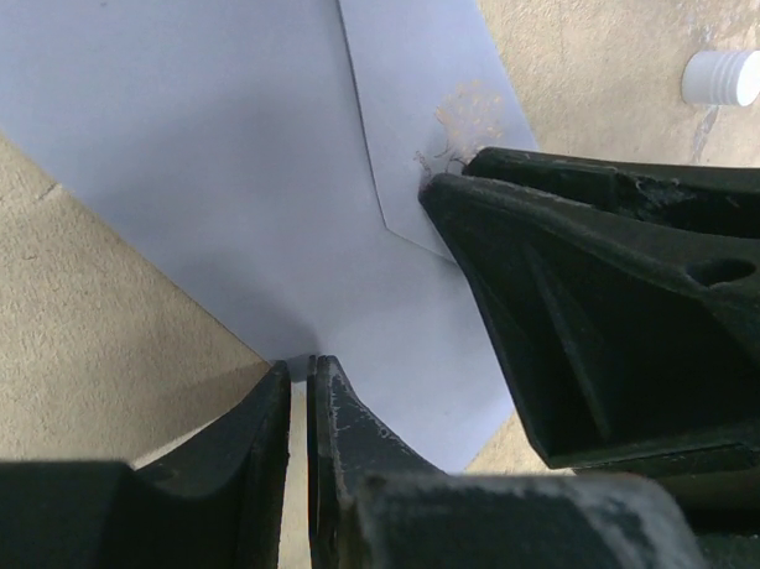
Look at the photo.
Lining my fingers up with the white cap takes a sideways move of 15 centimeters right.
